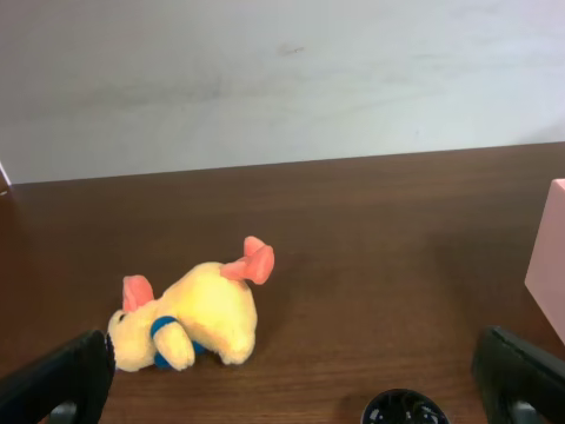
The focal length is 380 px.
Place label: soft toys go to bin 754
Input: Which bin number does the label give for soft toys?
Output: Bin 754
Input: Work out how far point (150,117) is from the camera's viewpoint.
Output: around 0.604 m
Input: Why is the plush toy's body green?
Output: The plush toy's body isn't green; it is yellow.
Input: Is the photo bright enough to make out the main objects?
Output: Yes, the lighting is good enough to see the main objects clearly.
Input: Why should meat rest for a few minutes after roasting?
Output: Resting helps the meat keep more of its juices when it is sliced.
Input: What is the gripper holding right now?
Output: The gripper doesn't appear to be holding anything, as its two black fingers are apart with nothing gripped between them.
